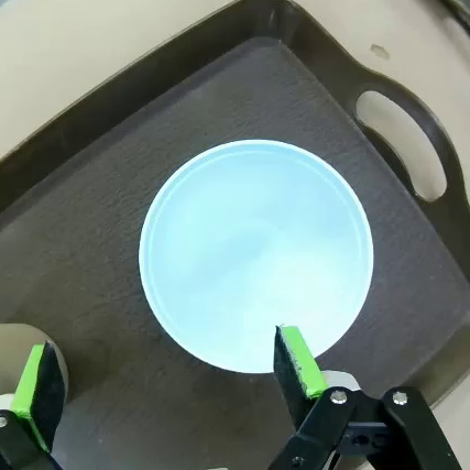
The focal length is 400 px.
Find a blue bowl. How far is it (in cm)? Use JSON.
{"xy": [255, 241], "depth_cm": 19.2}
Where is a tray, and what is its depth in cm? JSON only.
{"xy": [35, 247], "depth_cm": 25.1}
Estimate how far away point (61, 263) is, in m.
0.25
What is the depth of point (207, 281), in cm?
19.0
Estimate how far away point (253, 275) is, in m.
0.19
